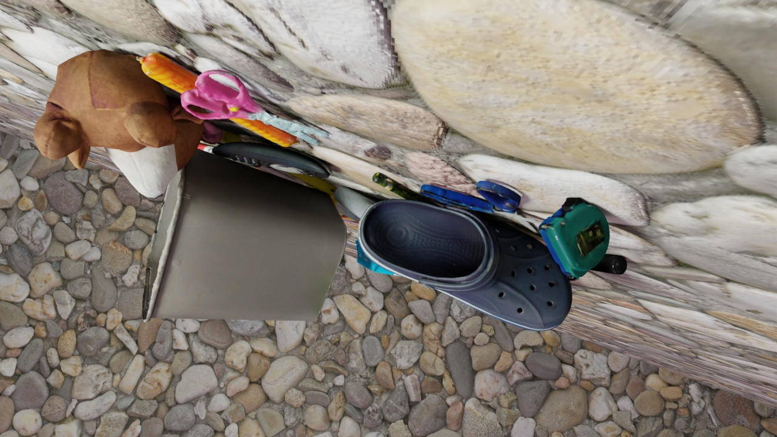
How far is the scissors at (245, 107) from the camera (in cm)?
49.2
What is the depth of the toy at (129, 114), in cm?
55.8
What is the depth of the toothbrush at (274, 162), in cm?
73.5
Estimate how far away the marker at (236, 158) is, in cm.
81.6
